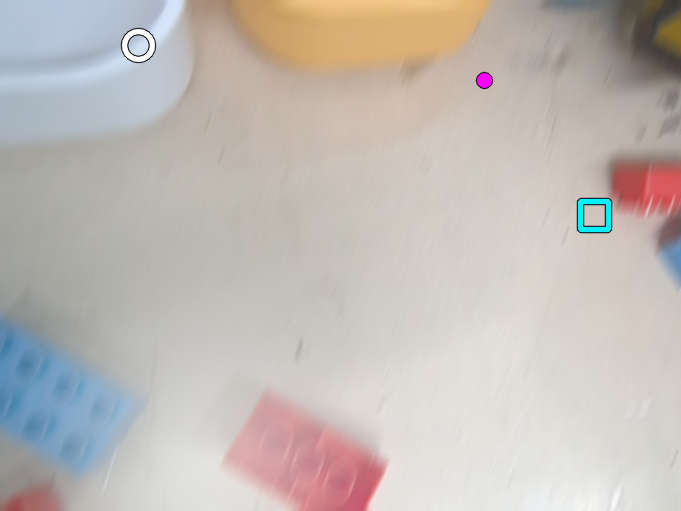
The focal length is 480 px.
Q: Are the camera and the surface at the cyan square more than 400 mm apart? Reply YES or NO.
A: NO
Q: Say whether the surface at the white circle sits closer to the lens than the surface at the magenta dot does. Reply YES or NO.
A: YES
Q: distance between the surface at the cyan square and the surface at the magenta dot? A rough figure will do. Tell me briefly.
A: approx 106 mm
